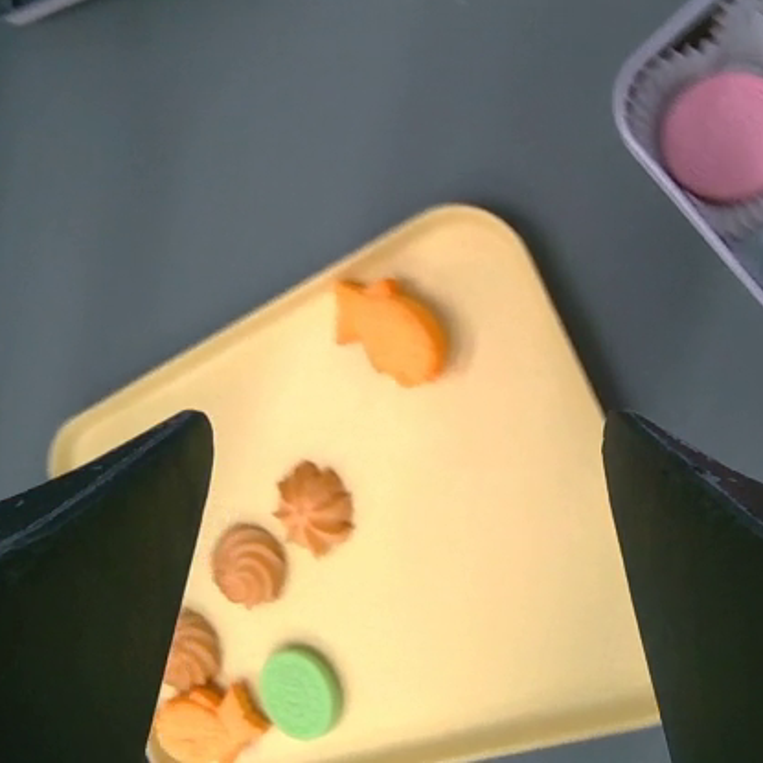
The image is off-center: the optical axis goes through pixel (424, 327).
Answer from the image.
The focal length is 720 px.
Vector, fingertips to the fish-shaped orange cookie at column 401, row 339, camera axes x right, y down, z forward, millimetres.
(-6, -15, 156)
